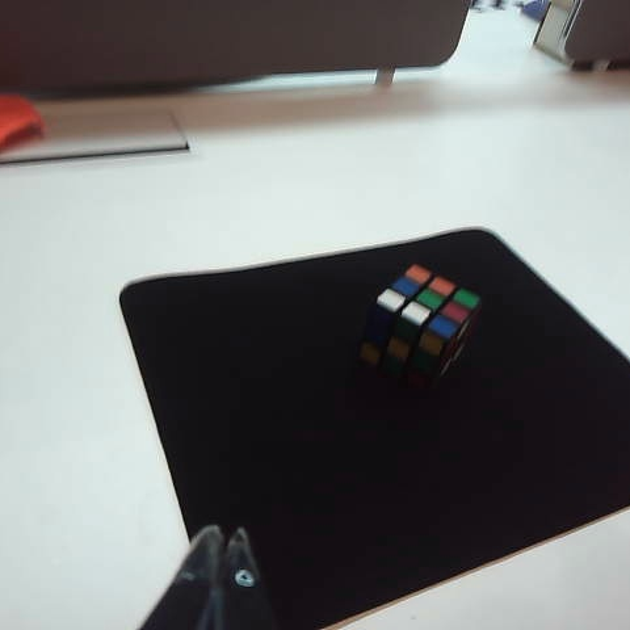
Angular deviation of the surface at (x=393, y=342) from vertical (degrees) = 1
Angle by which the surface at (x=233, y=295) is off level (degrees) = 0
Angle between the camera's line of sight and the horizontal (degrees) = 42
